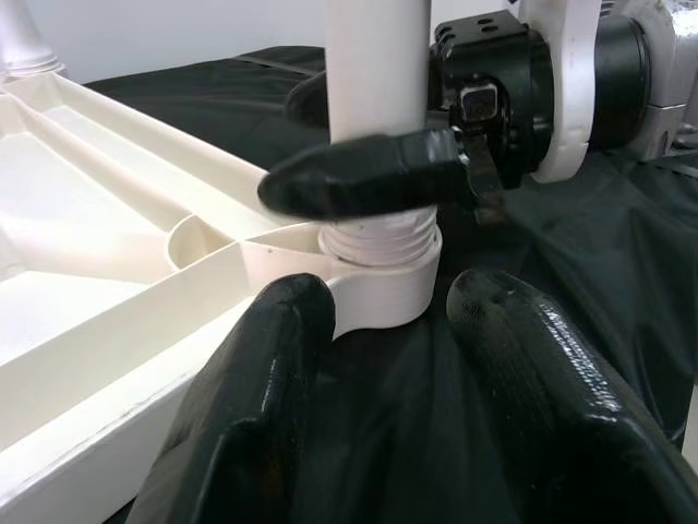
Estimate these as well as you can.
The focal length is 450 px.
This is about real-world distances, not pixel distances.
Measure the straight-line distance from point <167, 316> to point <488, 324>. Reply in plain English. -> A straight line from point <167, 316> to point <488, 324> would be 3.9 inches long.
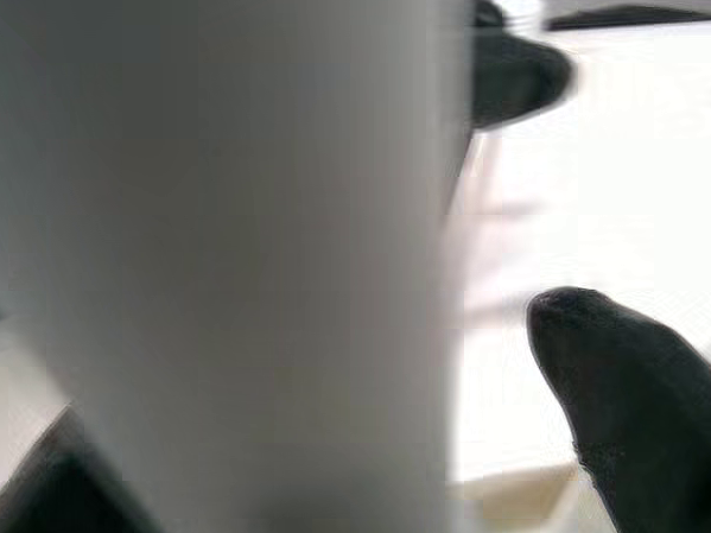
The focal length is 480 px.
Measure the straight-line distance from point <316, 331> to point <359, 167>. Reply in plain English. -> A straight line from point <316, 331> to point <359, 167> would be 0.9 inches long.
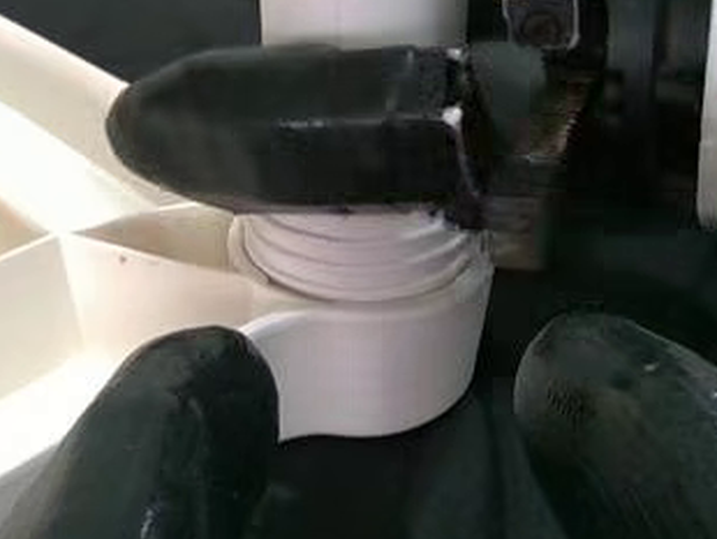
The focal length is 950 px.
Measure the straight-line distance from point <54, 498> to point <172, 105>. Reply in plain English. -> A straight line from point <54, 498> to point <172, 105> would be 2.9 inches long.
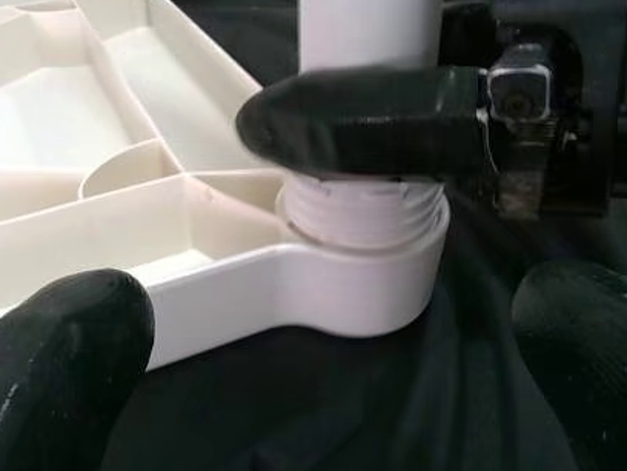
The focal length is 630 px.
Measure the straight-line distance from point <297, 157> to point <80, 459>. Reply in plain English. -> A straight line from point <297, 157> to point <80, 459> would be 3.2 inches long.
